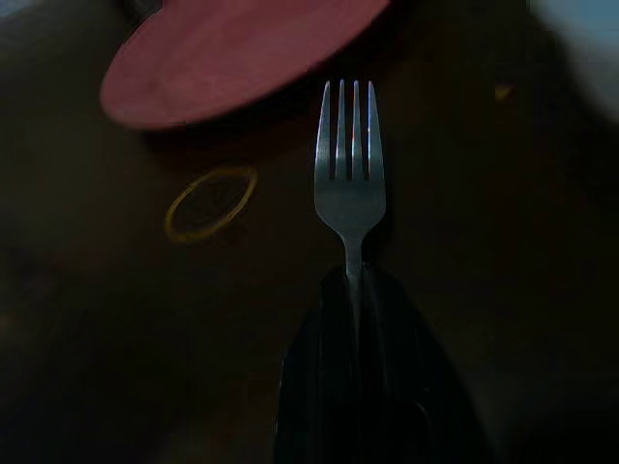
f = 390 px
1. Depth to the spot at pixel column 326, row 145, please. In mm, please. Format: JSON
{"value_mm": 144}
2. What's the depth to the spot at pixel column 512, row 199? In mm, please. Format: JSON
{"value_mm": 123}
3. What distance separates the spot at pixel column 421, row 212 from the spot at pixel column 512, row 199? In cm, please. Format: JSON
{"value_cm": 2.8}
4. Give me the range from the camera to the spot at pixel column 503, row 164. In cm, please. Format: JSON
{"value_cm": 13.2}
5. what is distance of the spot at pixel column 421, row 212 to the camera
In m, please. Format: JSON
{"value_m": 0.132}
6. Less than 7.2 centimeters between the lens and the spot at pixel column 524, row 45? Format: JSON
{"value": false}
